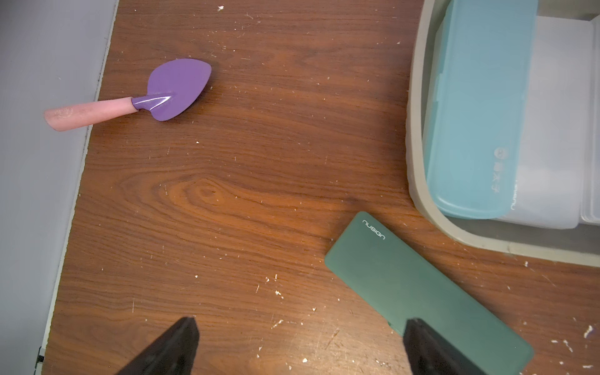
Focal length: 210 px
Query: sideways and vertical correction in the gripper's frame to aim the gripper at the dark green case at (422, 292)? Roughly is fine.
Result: 12 cm right and 8 cm down
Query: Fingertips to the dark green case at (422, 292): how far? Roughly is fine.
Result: roughly 17 cm
